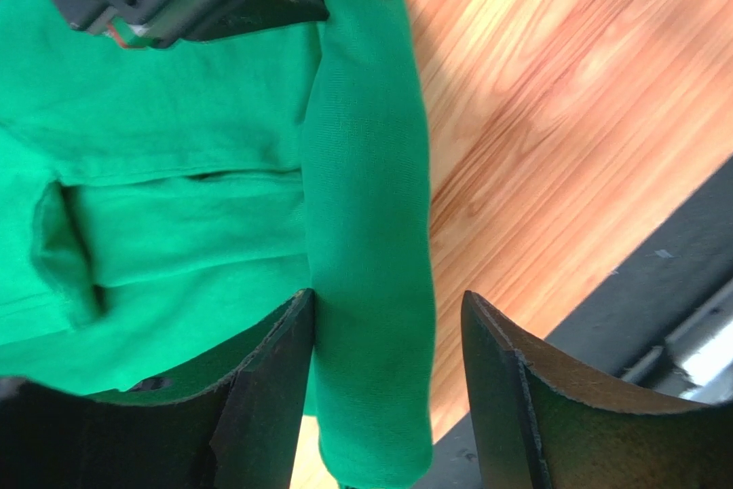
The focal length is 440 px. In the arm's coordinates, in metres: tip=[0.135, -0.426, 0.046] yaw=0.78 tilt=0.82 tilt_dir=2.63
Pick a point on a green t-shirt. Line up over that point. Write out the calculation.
Green t-shirt: at (190, 180)
Going straight down, the gripper lands at: (388, 304)
Error right in the image: about -0.095 m
Error up in the image: about 0.043 m
Image right, in the arm's axes = (cos(yaw), sin(yaw)) = (cos(0.78), sin(0.78)) = (0.711, 0.703)
Image up, in the arm's axes = (-sin(yaw), cos(yaw)) = (-0.703, 0.711)
Move = error right * image right + error up * image up = -0.095 * (0.711, 0.703) + 0.043 * (-0.703, 0.711) = (-0.098, -0.036) m
New position = tip + move = (0.135, -0.426) + (-0.098, -0.036) = (0.037, -0.462) m
Length of the move = sqrt((-0.098)^2 + (-0.036)^2) = 0.104 m
Lined up already (within 0.02 m)? 0.104 >= 0.02, so no
